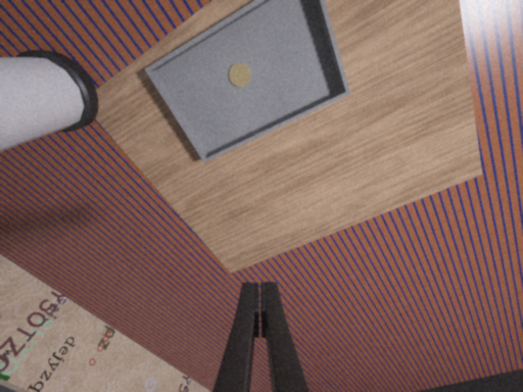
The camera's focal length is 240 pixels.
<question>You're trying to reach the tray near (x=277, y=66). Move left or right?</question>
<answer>Right</answer>
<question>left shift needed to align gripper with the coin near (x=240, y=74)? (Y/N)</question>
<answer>Y</answer>
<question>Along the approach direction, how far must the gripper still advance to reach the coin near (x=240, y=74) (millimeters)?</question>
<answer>206 mm</answer>
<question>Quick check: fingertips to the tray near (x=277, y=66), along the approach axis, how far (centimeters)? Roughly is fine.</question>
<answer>21 cm</answer>
